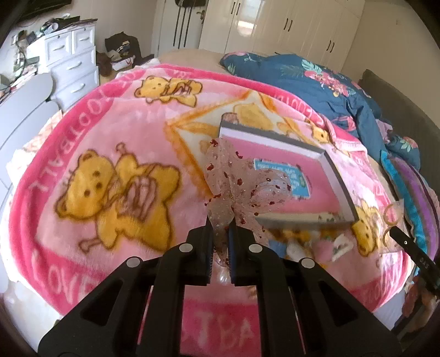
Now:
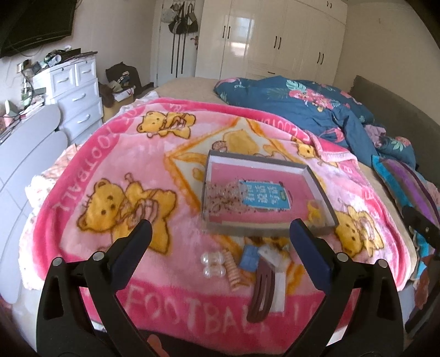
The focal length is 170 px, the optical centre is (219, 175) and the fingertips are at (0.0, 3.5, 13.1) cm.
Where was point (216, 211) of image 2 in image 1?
[228, 195]
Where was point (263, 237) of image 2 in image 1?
[284, 230]
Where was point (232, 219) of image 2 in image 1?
[248, 207]
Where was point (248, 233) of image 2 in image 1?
[267, 224]
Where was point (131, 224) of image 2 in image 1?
[121, 210]
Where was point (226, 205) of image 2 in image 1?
[241, 188]
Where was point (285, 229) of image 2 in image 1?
[306, 222]
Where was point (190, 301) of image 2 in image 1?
[201, 314]
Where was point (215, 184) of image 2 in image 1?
[227, 161]
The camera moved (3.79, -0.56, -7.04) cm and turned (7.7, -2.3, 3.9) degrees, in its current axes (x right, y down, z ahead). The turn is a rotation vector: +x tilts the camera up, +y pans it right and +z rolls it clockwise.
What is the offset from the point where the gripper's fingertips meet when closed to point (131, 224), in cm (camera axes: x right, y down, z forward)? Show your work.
Same point in image 1: (121, 210)
Lens distortion: too large to triangulate
Depth: about 26.9 cm
Right of the camera: about -16.1 cm
Down from the camera: about 9.0 cm
Offset = (right, down, depth) - fingertips = (-16.1, 9.0, 26.9) - (0.0, 3.5, 13.1) = (-16.1, 5.5, 13.8) cm
Between the fingers? no
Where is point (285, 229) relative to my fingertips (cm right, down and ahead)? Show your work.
Same point in image 1: (306, 222)
Lens distortion: too large to triangulate
Depth: about 28.2 cm
Right of the camera: about 11.9 cm
Down from the camera: about 10.1 cm
Offset = (right, down, depth) - fingertips = (11.9, 10.1, 28.2) - (0.0, 3.5, 13.1) = (11.9, 6.6, 15.1) cm
Between the fingers? no
